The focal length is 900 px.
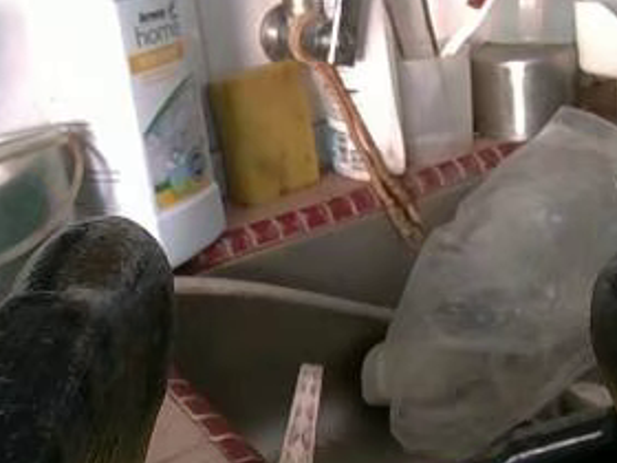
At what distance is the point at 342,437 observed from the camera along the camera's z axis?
60.9 centimetres

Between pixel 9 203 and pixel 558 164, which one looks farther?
pixel 558 164

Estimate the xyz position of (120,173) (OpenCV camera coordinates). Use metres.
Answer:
(-0.107, -0.034, 0.505)

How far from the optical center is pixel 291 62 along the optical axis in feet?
2.015

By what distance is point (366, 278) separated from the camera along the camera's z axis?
616 mm

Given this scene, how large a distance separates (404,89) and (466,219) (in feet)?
0.350

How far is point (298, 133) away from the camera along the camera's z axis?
625mm

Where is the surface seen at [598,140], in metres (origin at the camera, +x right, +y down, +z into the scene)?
(0.186, -0.059, 0.566)

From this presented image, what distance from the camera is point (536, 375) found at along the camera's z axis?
51.2 cm

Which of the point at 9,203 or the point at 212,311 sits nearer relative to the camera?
the point at 9,203

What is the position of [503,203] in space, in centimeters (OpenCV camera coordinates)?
(12.9, -1.9, 58.7)

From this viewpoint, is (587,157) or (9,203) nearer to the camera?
(9,203)

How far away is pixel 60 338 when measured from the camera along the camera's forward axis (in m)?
0.073

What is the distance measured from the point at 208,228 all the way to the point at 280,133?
103 mm

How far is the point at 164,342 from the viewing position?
101mm

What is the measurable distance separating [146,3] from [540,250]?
279 millimetres

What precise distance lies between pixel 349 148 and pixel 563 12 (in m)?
0.205

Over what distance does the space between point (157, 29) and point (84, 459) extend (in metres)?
0.454

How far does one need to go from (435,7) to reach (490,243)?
226mm

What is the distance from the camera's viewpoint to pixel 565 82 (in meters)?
0.682

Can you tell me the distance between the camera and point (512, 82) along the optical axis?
2.199 ft
